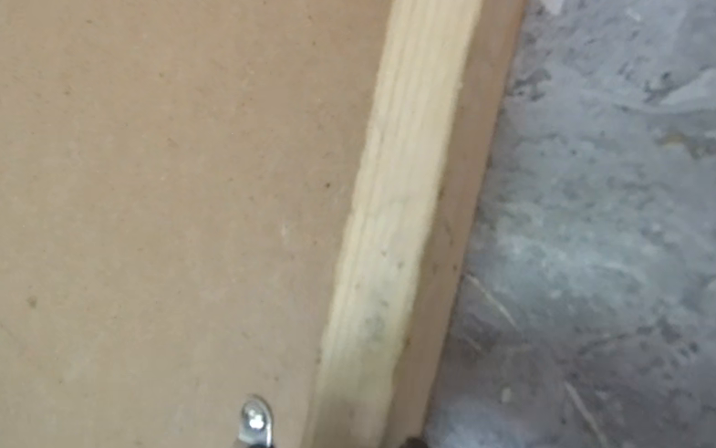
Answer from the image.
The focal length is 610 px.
<question>Which is further into the scene, the point at (46, 78) or the point at (270, 261)?</question>
<answer>the point at (46, 78)</answer>
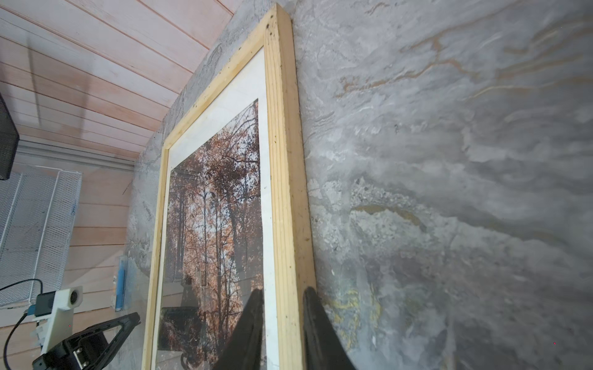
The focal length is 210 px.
<question>Which is further into the scene, the point at (40, 194) or the point at (474, 159)?</question>
<answer>the point at (40, 194)</answer>
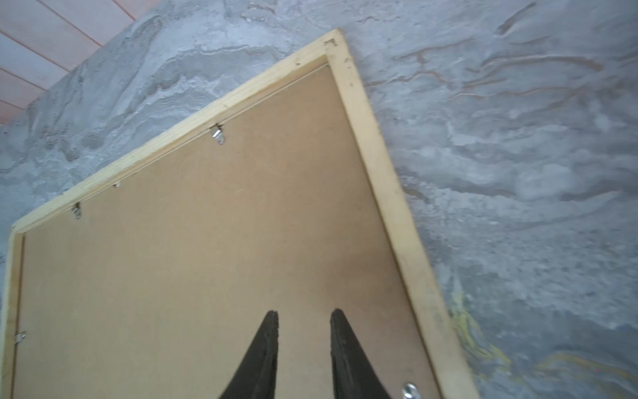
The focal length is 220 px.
<question>Which is further into the scene, the point at (109, 249) or the point at (540, 349)?</question>
<answer>the point at (109, 249)</answer>
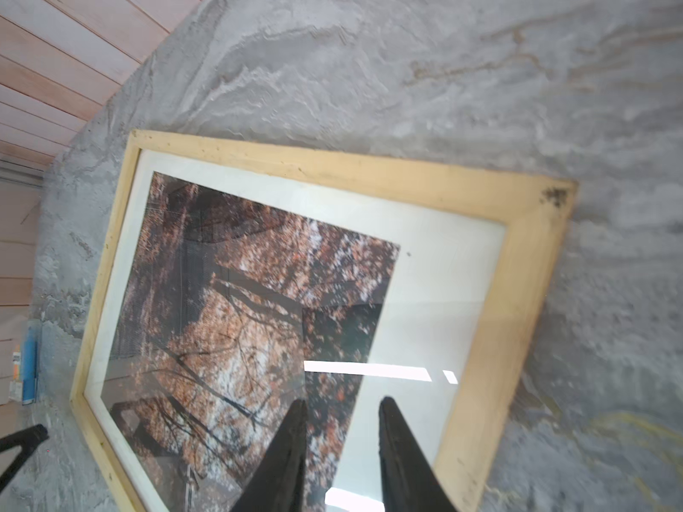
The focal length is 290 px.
<question>Which is further into the scene, the point at (623, 435) or the point at (254, 66)?</question>
<answer>the point at (254, 66)</answer>
